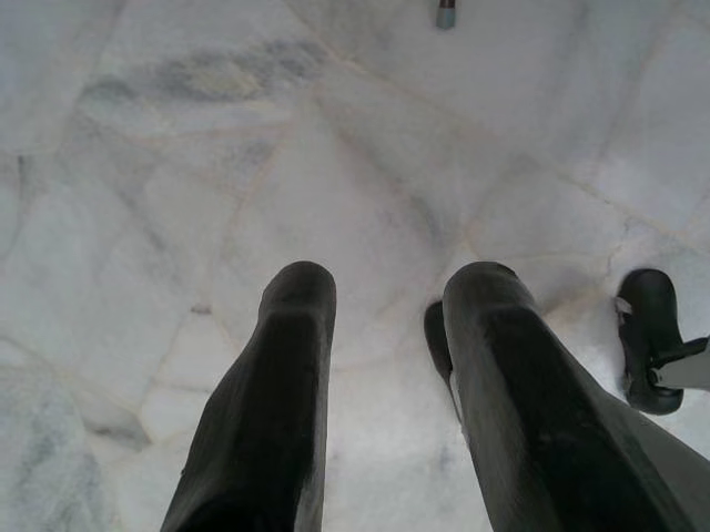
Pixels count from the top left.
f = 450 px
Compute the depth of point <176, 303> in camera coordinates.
65.7 centimetres.

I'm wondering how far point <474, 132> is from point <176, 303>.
48.1 centimetres.

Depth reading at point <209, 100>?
64.2 centimetres.

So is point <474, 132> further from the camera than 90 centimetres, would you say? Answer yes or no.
No.

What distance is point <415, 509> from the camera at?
63.0 centimetres.

